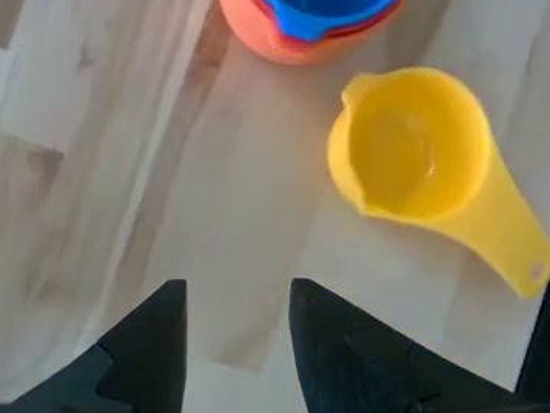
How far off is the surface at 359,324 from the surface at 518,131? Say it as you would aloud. twenty-six centimetres
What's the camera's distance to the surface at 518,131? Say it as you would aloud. thirty centimetres
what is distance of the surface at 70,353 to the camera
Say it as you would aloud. twenty-four centimetres
